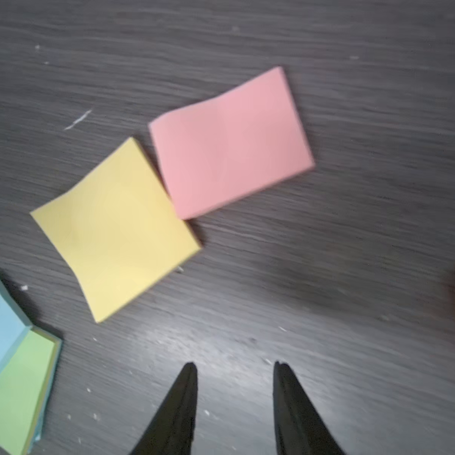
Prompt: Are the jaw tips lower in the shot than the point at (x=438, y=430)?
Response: No.

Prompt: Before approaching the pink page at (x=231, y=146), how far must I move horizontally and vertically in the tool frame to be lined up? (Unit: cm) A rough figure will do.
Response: 1 centimetre to the left; 7 centimetres up.

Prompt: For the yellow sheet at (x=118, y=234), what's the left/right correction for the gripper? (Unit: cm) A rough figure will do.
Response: 7 centimetres to the left.

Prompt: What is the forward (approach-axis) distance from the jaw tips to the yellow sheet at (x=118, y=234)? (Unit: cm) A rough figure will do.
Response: Roughly 7 centimetres.

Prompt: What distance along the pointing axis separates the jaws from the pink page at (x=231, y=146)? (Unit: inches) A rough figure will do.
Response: Roughly 3 inches.

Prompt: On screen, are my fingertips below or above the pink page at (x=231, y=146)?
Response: In the shot, the fingertips are below the pink page at (x=231, y=146).

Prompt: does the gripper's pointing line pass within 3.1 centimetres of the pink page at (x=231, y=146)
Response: No.

